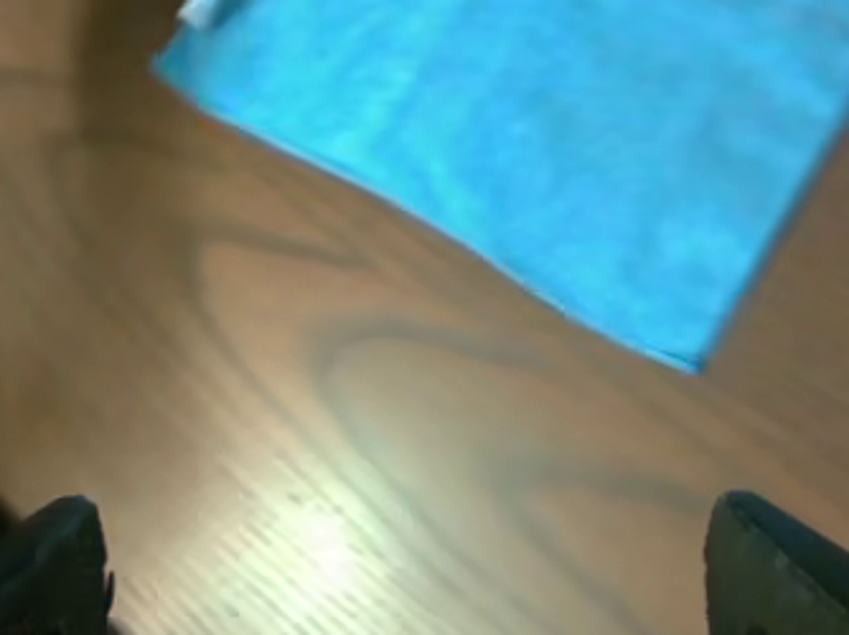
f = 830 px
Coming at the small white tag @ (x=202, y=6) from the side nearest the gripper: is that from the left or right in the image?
right

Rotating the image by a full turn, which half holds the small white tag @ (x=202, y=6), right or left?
left

